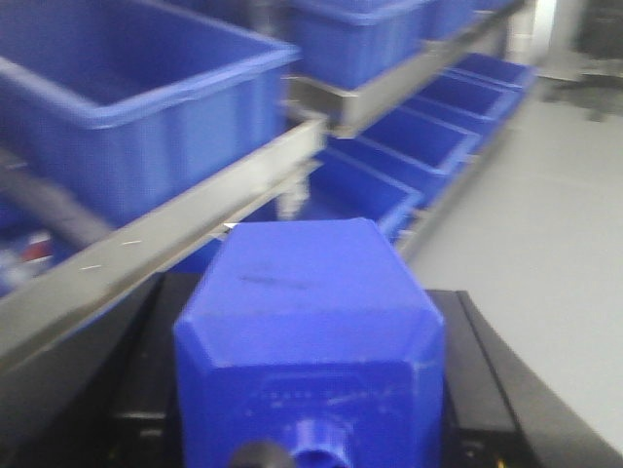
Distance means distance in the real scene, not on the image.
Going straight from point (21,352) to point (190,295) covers 51.5 centimetres.
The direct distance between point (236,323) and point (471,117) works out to 200.6 centimetres.
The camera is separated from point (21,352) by 52.2 centimetres.
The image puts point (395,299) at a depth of 8.4 centimetres.
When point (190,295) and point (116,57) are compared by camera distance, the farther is point (116,57).
